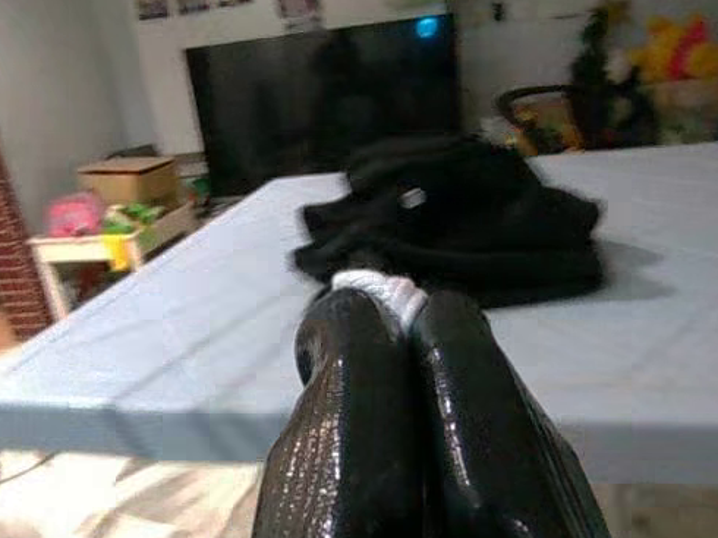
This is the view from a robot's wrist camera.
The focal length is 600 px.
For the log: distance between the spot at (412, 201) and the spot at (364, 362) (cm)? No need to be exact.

Estimated: 40 centimeters.

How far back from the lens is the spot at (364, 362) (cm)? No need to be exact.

7 centimeters.

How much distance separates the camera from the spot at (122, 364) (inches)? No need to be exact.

Estimated at 15 inches.

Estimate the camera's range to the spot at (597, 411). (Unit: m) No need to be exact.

The depth is 0.28 meters.

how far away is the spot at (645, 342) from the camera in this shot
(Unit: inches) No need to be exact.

Around 14 inches.

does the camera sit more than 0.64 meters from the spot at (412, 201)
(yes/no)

No

